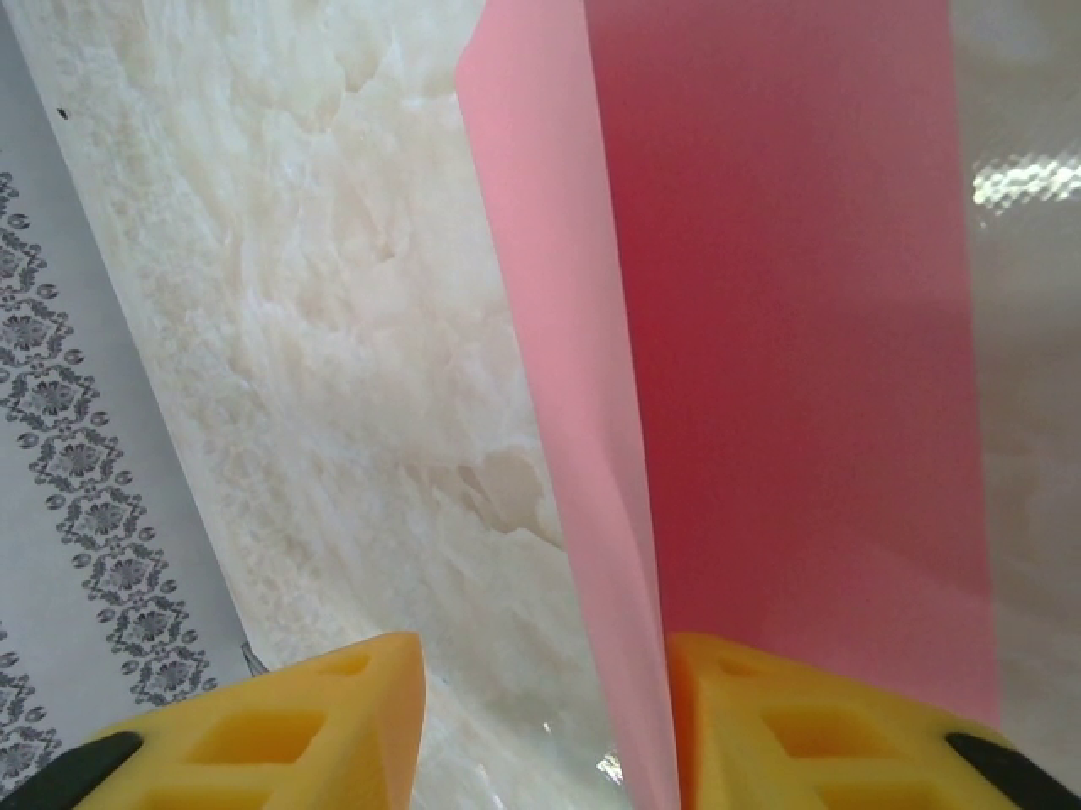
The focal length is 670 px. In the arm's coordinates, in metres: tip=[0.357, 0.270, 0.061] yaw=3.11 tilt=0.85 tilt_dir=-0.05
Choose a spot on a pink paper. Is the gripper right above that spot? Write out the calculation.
Pink paper: pixel (527, 97)
Spot straight below the gripper: (735, 534)
Gap right in the image ≈ -0.054 m
Gap up in the image ≈ 0.072 m
Image right, in the arm's axes = (cos(yaw), sin(yaw)) = (cos(3.11), sin(3.11)) = (-1.000, 0.032)
Image up, in the arm's axes = (-sin(yaw), cos(yaw)) = (-0.032, -1.000)
Move = gap right × image right + gap up × image up = -0.054 × (-1.000, 0.032) + 0.072 × (-0.032, -1.000) = (0.052, -0.074) m
Target = tip + move = (0.357, 0.270) + (0.052, -0.074) = (0.409, 0.196) m
Distance to move = √(0.052² + (-0.074)²) = 0.090 m
Lined up (within 0.02 m)? 0.090 ≥ 0.02, so no
